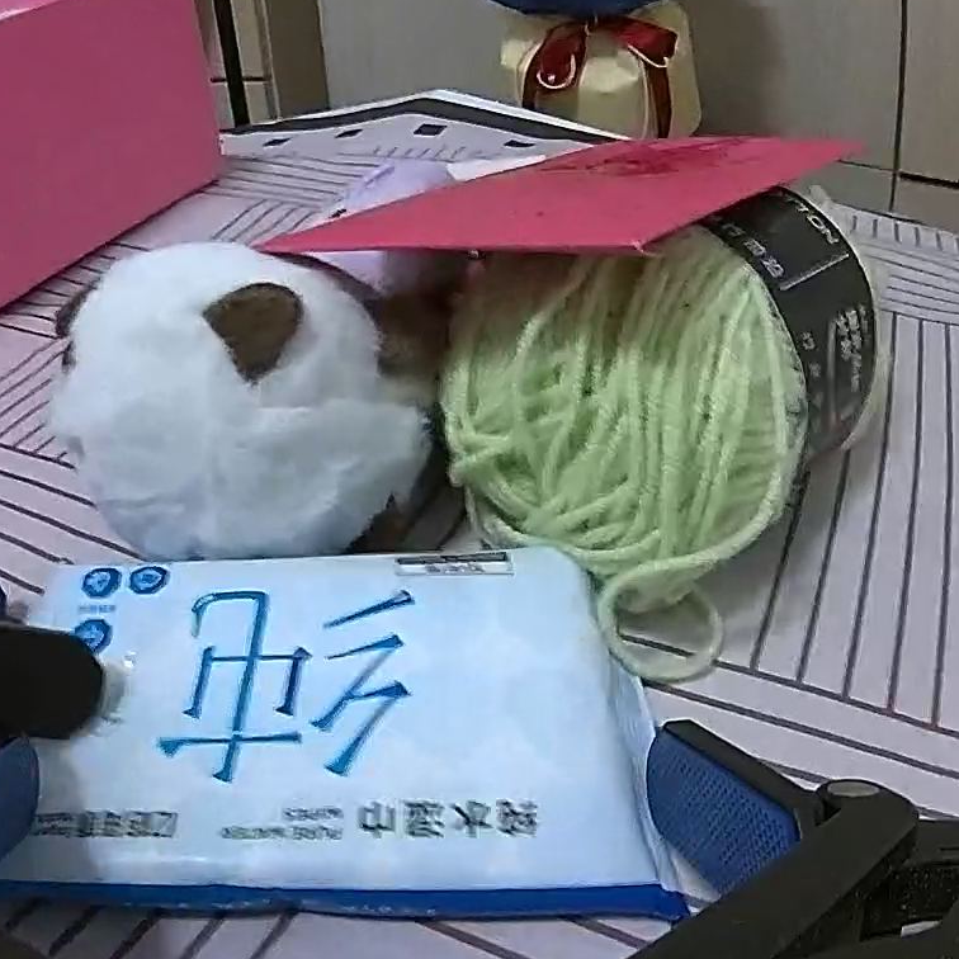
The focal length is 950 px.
Prompt: From the camera's viewpoint, should the blue tissue pack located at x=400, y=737 be moved left or right to close the sideways gap to the white plush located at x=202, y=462? Return JSON.
Response: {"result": "left"}

Prompt: If the hand sits mid-frame, which side of it, right or left, has more room to spare because of the white plush? Return JSON.
Response: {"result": "right"}

